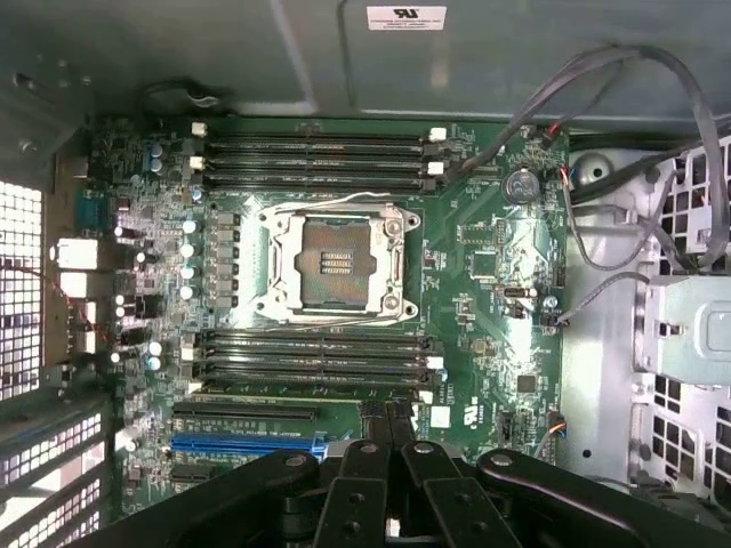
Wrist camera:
| range the spot at pixel (448, 162) to the processor socket seen at (330, 264) | 9.7 cm. |
| depth reading for the spot at pixel (22, 109) | 20.5 cm. |
| the processor socket seen at (330, 264) camera depth | 28.4 cm. |
| dist the spot at pixel (565, 451) to the spot at pixel (685, 264) | 14.0 cm. |
| distance from the spot at pixel (22, 109) to the spot at pixel (284, 248) | 14.6 cm. |
| depth reading for the spot at pixel (284, 248) | 28.3 cm. |
